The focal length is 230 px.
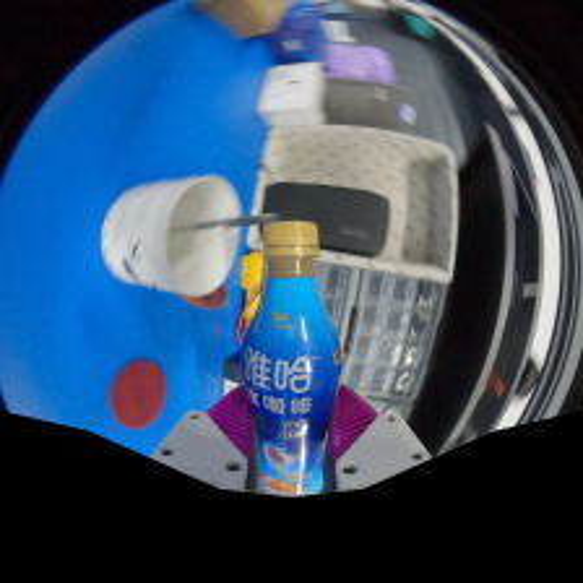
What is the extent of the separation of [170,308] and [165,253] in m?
0.15

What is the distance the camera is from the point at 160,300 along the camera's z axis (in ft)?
0.71

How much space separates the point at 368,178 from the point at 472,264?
0.29m

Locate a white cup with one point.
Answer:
[173,227]

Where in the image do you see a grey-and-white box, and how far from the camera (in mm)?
(422, 196), 366 mm

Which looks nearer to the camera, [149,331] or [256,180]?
[149,331]

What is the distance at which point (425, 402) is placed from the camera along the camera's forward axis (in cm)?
47.2

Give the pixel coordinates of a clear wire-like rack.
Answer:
(391, 326)

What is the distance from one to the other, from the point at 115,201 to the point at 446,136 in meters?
0.83

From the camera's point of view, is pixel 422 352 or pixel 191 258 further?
pixel 422 352

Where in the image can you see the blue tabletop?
(105, 131)

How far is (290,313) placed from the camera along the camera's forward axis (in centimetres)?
9.2

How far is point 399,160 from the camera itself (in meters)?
0.37

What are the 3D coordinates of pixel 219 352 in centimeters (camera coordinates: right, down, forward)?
(-12.1, 10.4, 35.5)

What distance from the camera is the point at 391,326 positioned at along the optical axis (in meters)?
0.43

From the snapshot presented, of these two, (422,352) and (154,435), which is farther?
(422,352)

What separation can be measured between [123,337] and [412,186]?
1.687 ft

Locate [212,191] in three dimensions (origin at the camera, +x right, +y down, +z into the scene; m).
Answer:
(-0.059, -0.072, 0.148)

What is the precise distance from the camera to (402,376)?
1.388 feet

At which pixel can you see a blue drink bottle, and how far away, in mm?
(287, 365), 89 mm

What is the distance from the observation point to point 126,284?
170mm

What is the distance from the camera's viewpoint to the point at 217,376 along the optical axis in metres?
0.36
